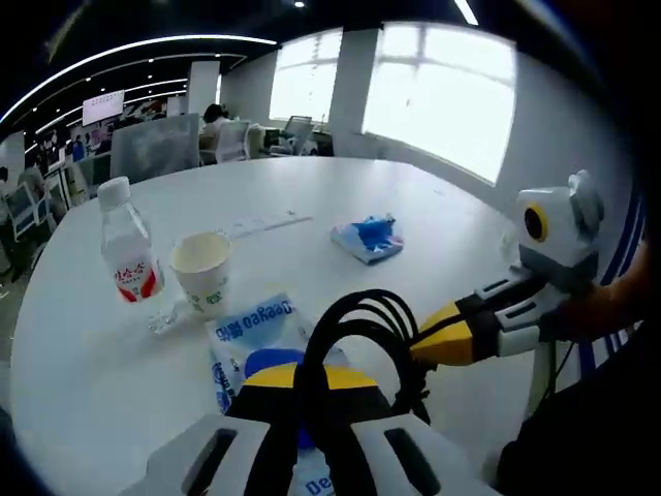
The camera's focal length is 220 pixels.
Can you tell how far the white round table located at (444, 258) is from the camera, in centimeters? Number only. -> 40.8
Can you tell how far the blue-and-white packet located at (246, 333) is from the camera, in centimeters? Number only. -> 23.1
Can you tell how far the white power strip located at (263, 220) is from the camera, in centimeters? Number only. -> 43.9
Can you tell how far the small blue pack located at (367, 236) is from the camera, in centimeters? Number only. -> 39.7
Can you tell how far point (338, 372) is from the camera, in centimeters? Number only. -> 9.8
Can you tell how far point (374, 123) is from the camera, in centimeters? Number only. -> 218.0
